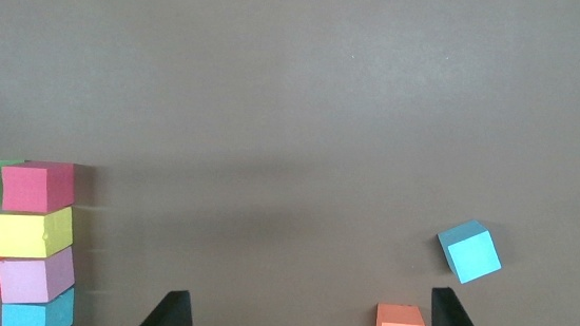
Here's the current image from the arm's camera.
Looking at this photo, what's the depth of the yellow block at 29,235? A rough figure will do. About 55cm from the camera.
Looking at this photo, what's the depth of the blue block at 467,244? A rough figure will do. About 57cm from the camera.
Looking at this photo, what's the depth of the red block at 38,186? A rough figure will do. About 54cm from the camera.
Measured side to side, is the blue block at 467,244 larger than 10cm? no
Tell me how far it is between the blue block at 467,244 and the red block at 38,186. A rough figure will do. Best guess: 59cm.
